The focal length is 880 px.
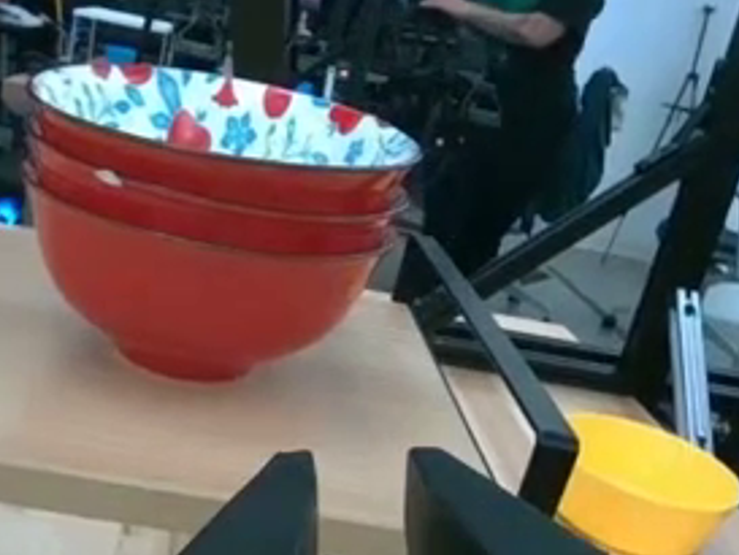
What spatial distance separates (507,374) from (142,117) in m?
0.160

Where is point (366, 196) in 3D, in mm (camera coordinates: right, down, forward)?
(-1, -22, 242)

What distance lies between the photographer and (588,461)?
0.595m

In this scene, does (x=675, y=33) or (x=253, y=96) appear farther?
(x=675, y=33)

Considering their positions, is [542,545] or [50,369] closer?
[542,545]

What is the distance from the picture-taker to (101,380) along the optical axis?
25.9 centimetres

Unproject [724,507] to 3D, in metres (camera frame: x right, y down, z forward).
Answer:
(0.209, 0.137, 0.530)

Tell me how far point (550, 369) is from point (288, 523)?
0.752m

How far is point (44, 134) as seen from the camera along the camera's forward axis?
0.774ft

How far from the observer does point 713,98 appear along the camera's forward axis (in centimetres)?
74.8

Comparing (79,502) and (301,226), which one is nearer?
(79,502)

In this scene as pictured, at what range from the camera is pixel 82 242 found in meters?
0.236

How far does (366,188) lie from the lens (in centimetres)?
24.1

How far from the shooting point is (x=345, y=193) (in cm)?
23.5

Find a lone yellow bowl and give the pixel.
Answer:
(648, 491)

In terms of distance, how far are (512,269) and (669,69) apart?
324.4 centimetres

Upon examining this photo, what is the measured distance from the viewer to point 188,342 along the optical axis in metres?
0.253

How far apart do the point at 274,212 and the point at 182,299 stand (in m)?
0.037
